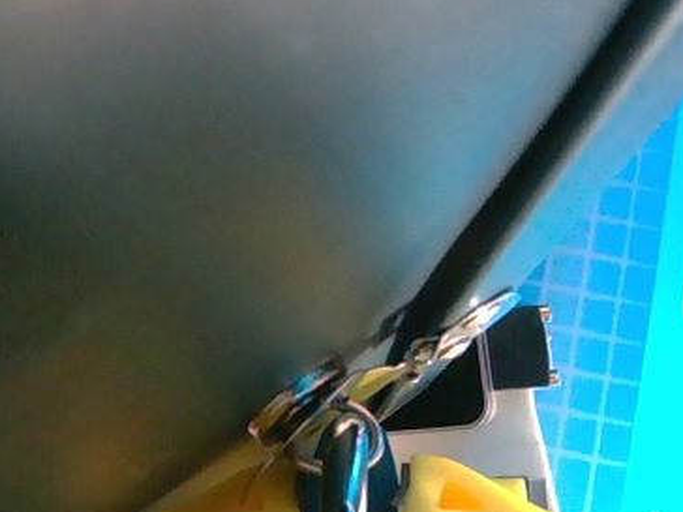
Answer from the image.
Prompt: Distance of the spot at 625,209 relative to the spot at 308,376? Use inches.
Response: 27.0

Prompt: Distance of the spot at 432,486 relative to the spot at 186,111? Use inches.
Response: 2.3

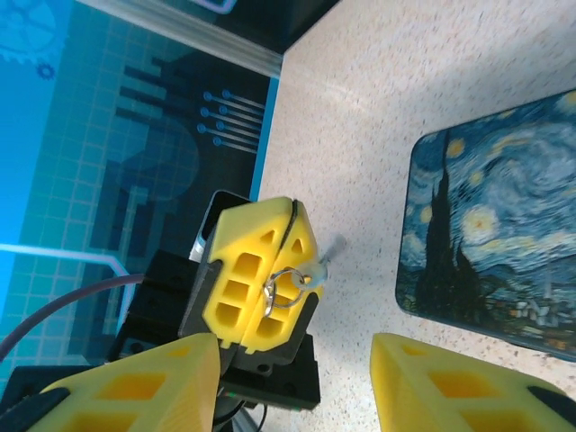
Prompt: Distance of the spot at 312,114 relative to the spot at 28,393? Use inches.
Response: 20.4

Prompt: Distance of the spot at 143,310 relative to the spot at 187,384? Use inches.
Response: 4.6

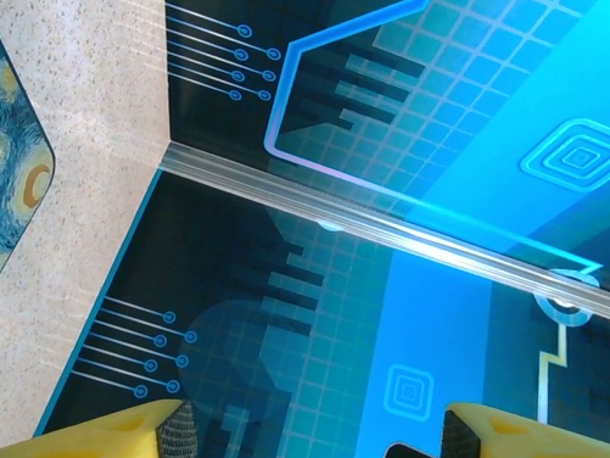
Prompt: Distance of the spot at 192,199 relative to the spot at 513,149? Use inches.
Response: 19.3

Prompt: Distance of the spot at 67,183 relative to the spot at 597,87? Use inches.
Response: 21.6

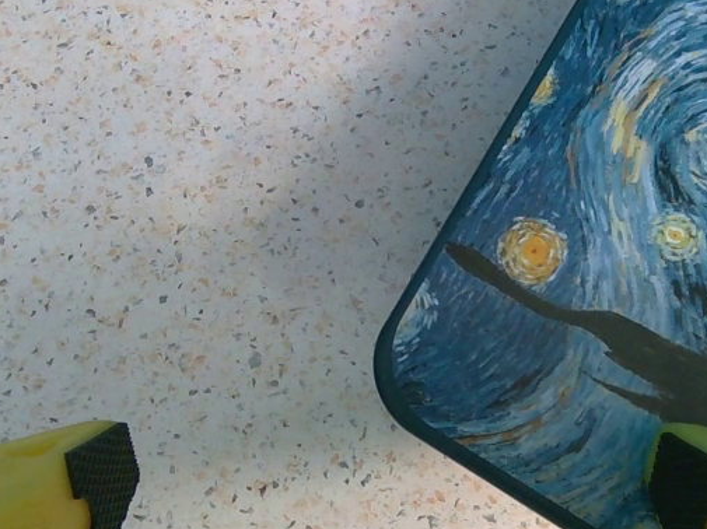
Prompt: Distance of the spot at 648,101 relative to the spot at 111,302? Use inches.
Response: 6.8

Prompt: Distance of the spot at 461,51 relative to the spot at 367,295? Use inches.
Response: 3.8

